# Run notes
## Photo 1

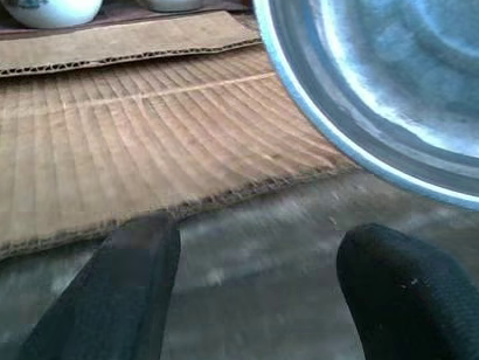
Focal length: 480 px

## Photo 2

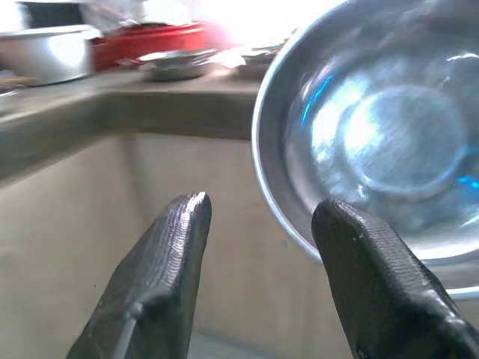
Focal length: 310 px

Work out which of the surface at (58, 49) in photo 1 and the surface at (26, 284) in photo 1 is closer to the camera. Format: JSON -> {"result": "surface at (26, 284) in photo 1"}
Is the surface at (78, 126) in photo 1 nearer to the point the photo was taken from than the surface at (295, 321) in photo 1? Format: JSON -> {"result": false}
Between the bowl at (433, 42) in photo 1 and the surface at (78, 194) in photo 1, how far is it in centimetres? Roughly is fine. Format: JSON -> {"result_cm": 13}
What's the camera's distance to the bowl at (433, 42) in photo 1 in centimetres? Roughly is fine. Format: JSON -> {"result_cm": 16}
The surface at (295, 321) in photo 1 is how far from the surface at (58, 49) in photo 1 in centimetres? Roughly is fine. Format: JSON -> {"result_cm": 31}
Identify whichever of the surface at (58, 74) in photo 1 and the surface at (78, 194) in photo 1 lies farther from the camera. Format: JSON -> {"result": "surface at (58, 74) in photo 1"}
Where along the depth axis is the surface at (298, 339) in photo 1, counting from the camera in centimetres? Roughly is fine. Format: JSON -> {"result_cm": 17}
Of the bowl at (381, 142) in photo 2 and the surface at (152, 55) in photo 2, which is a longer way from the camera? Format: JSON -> {"result": "surface at (152, 55) in photo 2"}
